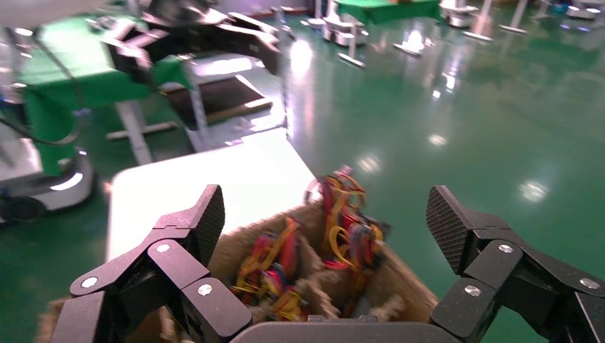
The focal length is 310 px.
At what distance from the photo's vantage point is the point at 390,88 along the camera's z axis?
296.7 cm

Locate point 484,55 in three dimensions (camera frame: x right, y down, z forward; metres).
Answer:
(2.178, -1.451, 3.745)

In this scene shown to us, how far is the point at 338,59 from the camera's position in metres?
3.640

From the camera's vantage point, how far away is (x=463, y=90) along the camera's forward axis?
2940 mm

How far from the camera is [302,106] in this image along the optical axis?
2.679 metres

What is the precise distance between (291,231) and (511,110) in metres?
2.880

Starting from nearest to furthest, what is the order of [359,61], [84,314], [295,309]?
[84,314]
[295,309]
[359,61]

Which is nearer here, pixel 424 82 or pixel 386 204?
pixel 386 204

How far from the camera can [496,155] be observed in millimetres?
2082

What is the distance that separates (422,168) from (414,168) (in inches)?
1.97

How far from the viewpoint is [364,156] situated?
208.5 cm

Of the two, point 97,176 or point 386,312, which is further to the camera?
point 97,176

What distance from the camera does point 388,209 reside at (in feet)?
5.543

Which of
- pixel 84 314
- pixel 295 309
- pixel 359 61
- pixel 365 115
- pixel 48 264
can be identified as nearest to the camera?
pixel 84 314

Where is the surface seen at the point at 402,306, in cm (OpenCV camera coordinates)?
(12.3, 16.6, 39.1)

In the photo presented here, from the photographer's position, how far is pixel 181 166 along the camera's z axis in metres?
0.989

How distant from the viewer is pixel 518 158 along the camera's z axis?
6.757 ft

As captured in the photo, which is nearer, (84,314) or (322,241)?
(84,314)

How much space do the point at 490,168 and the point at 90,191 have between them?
2.536m

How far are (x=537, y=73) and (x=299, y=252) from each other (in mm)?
3943

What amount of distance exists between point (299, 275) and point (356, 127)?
6.775 ft

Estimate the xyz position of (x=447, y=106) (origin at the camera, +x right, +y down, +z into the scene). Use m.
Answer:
(1.233, -0.587, 2.671)

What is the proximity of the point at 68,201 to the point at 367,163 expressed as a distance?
5.948 feet
